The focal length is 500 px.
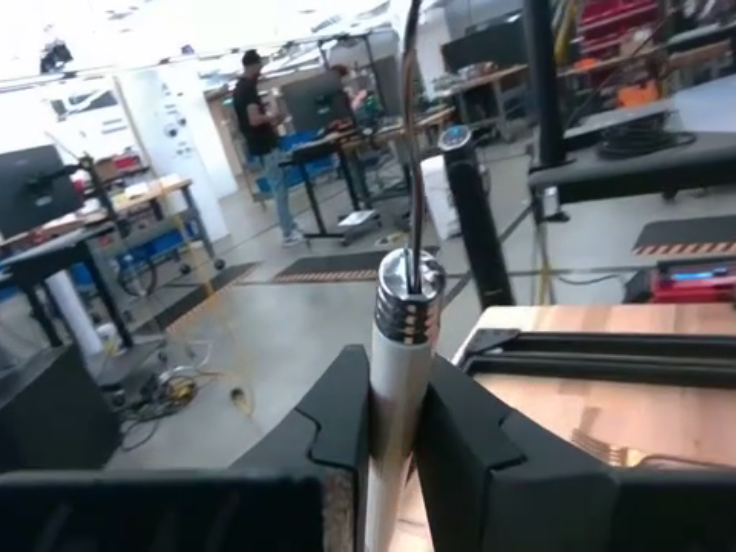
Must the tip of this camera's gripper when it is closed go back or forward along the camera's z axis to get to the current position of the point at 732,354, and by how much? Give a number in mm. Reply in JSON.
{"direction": "forward", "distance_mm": 420}

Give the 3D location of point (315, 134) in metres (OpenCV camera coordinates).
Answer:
(-0.491, -1.308, 4.572)

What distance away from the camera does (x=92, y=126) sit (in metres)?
4.91

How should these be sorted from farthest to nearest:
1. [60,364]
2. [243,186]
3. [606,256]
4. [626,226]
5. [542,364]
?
[243,186] → [626,226] → [606,256] → [60,364] → [542,364]

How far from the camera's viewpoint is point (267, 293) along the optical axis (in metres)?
3.99

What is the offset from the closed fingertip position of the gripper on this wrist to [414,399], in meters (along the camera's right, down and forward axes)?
(0.003, 0.001, -0.025)

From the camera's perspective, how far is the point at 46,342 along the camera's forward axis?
9.702 feet

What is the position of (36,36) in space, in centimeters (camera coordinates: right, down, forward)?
(-307.6, -222.7, 442.3)

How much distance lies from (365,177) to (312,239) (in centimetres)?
83.9

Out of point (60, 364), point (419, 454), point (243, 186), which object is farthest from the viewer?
point (243, 186)

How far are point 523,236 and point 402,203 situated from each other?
1.83 metres

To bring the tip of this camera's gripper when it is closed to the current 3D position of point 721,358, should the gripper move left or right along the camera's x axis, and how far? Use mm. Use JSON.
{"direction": "right", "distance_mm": 365}

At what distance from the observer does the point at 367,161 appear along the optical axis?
5.29 metres

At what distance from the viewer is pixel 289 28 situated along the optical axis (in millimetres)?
5312

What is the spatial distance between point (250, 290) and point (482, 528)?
167.10 inches

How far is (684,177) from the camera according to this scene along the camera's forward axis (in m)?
0.79

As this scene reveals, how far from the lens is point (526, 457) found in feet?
0.20

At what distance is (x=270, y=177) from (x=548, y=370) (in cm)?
455.5

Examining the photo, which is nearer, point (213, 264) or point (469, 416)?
point (469, 416)

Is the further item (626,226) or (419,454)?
(626,226)

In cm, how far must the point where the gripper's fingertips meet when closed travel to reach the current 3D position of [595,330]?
61.8

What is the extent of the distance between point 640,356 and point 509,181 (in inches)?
173.18

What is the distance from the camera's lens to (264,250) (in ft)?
17.15

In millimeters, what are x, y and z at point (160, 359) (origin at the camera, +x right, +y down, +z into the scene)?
(-1394, 560, 3253)

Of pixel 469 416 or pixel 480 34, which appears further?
pixel 480 34

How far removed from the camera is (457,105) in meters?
5.49

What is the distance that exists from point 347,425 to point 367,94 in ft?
17.50
